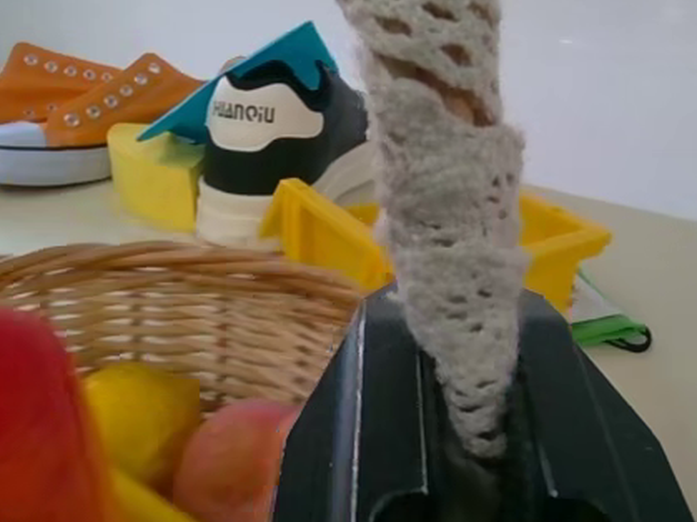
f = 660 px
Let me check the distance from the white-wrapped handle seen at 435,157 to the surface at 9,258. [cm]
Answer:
Close to 19.9cm.
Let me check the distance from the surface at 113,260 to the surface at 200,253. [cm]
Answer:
Close to 3.0cm.
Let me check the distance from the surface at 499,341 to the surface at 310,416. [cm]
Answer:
Close to 1.9cm.
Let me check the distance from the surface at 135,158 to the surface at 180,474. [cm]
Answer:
Close to 31.3cm.
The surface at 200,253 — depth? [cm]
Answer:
23.5cm from the camera.
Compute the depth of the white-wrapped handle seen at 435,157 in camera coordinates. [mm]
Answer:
I'd estimate 59mm.
